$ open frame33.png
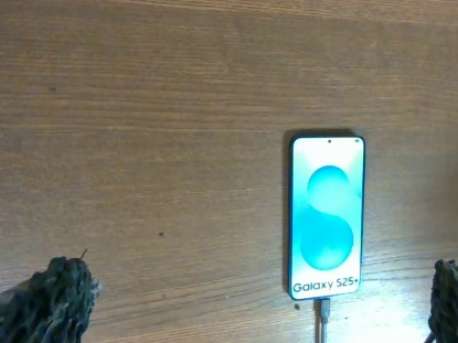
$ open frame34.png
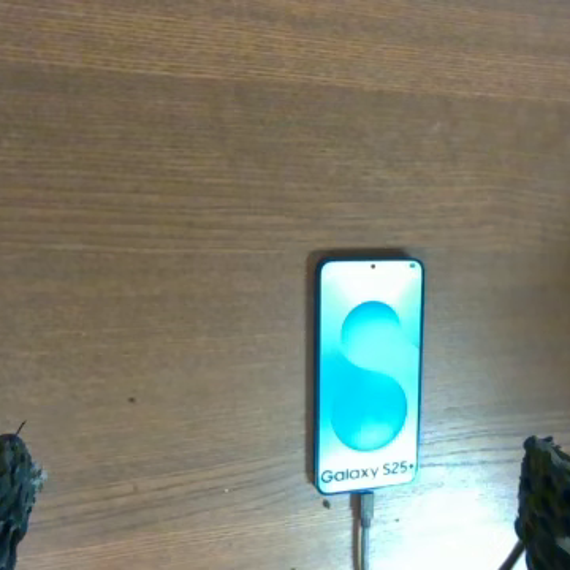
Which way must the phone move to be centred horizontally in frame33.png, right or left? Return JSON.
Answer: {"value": "left"}
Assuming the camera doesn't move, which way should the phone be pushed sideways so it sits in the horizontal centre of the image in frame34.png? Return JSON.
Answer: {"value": "left"}
